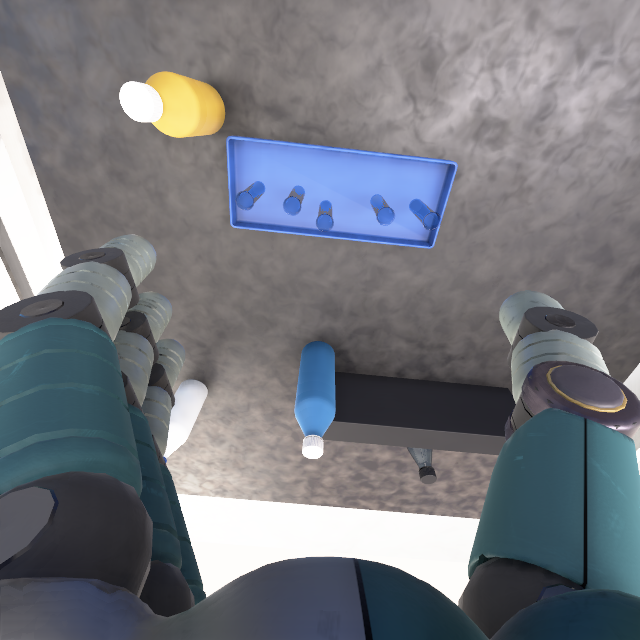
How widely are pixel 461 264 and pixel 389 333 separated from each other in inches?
7.93

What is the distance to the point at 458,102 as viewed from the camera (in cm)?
47.5

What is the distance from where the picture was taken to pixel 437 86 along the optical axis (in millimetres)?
465

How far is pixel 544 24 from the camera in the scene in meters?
0.427

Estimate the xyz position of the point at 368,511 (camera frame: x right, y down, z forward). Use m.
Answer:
(0.395, 1.559, 2.583)

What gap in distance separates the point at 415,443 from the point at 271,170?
23.36 inches

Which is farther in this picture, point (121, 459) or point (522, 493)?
point (522, 493)

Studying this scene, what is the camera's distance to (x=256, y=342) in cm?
72.1

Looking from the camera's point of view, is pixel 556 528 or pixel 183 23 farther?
pixel 183 23

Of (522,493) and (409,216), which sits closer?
(522,493)

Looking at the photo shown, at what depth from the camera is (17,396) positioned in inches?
2.71

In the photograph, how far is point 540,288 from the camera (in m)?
0.631

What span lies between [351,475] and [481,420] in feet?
1.557

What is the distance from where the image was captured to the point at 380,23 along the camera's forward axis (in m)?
0.431

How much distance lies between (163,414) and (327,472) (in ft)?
2.993

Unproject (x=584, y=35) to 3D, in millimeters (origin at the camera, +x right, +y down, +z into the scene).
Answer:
(360, -387, 432)

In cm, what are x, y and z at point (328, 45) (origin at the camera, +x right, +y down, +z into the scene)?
(1.2, -38.5, 44.5)

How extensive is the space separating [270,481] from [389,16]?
1119mm

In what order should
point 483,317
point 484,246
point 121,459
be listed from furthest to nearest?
point 483,317 > point 484,246 > point 121,459

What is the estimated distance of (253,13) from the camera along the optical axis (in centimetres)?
42.9

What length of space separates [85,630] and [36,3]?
27.81 inches

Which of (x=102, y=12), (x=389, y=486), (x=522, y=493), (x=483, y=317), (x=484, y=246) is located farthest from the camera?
(x=389, y=486)

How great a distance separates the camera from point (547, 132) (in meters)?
0.492
